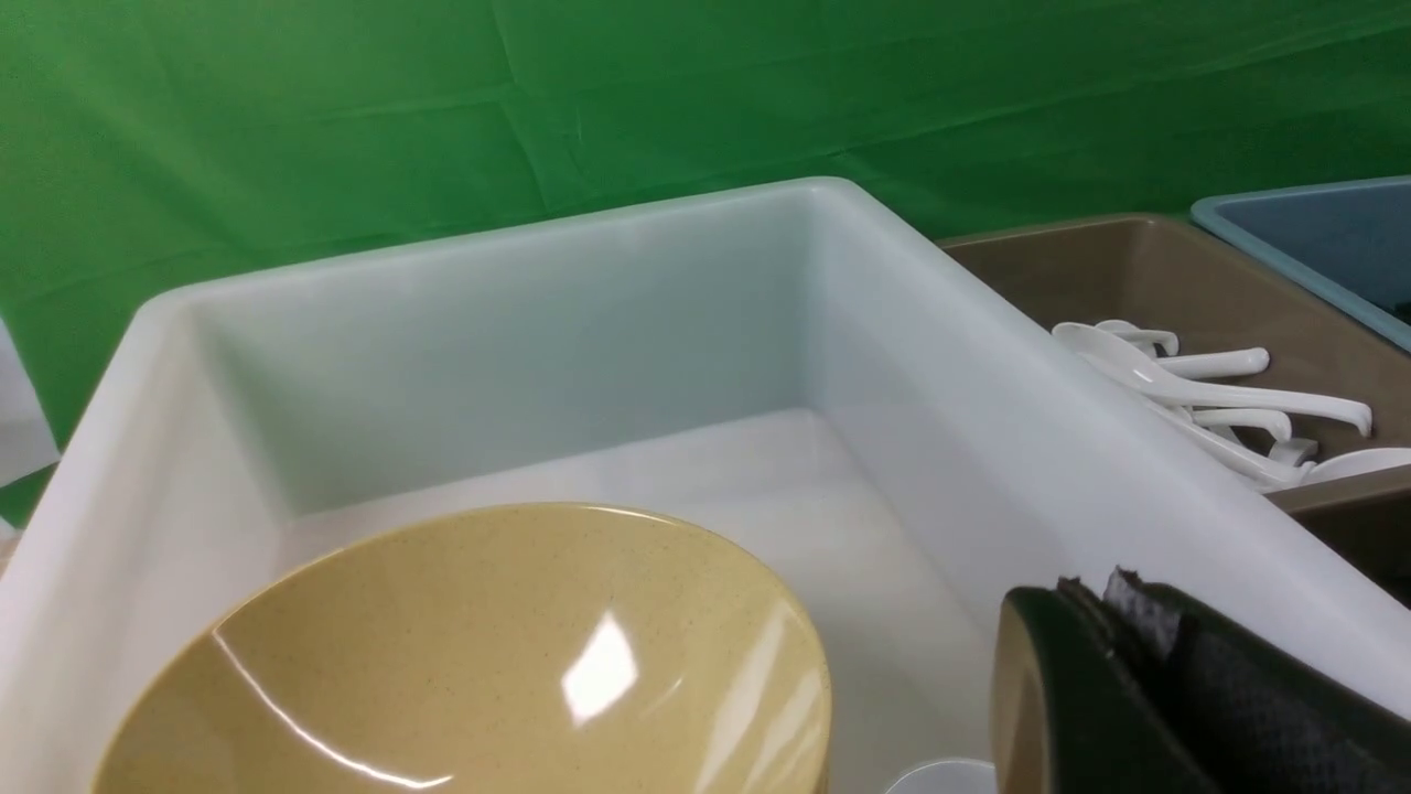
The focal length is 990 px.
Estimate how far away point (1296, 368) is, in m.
0.552
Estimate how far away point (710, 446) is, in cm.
63.6
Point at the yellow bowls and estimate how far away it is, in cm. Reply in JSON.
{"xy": [497, 650], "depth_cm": 40.5}
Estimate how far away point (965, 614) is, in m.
0.492
